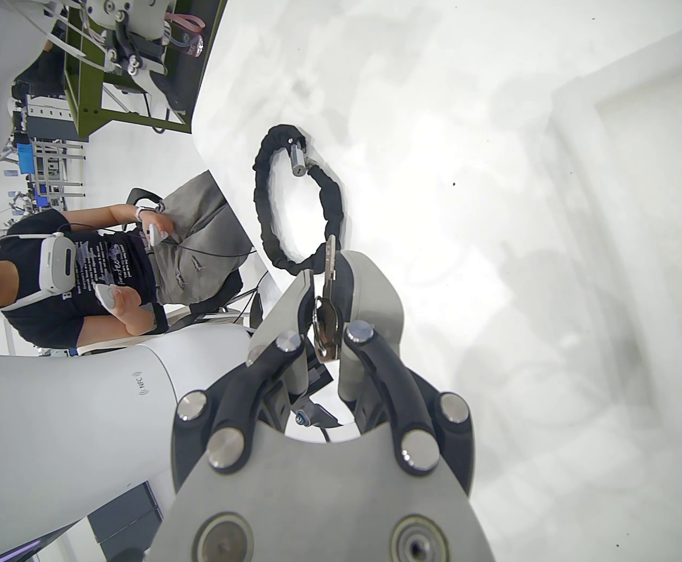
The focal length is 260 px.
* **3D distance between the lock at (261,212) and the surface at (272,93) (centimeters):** 18.6
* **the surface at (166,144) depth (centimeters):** 209.4
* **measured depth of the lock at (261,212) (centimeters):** 41.5
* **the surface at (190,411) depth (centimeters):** 7.0
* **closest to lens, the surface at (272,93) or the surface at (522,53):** surface at (522,53)
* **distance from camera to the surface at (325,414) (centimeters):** 87.6
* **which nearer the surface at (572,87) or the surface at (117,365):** surface at (572,87)
